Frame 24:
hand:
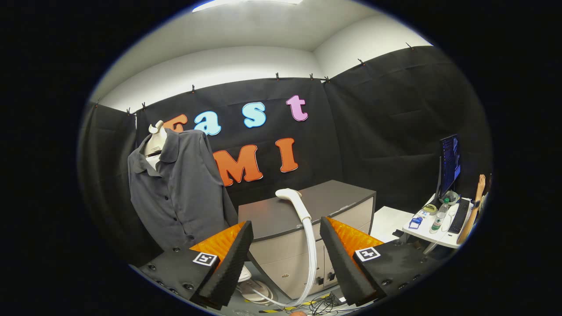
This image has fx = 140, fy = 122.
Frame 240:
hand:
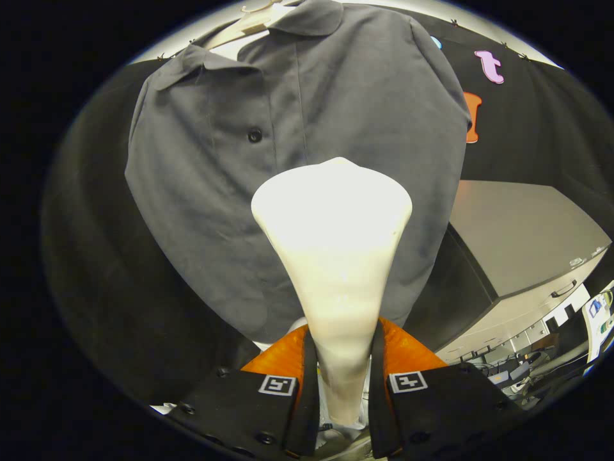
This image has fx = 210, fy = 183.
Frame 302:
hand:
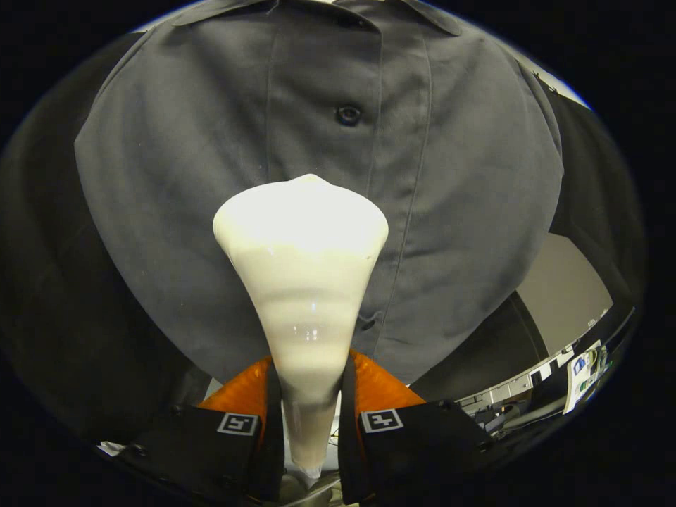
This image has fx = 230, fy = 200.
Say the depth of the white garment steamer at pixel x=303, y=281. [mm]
110 mm

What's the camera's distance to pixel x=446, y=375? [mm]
367 mm

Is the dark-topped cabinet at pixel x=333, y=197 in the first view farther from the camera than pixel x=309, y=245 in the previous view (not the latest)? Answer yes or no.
Yes

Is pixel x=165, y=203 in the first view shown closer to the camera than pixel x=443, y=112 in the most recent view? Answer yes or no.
No

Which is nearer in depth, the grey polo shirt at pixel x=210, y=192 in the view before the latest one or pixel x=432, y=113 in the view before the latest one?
Pixel x=432, y=113 in the view before the latest one

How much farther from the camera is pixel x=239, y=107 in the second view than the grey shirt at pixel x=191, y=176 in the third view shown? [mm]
68 mm

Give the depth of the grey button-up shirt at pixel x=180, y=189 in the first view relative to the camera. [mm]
425 mm

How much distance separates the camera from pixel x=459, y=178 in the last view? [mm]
143 mm

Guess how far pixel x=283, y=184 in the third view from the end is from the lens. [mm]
1326 mm

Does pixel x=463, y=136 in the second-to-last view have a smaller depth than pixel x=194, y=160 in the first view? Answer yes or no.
Yes

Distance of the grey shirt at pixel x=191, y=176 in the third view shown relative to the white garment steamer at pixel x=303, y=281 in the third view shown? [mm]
101 mm

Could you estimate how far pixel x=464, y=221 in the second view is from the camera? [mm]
268 mm

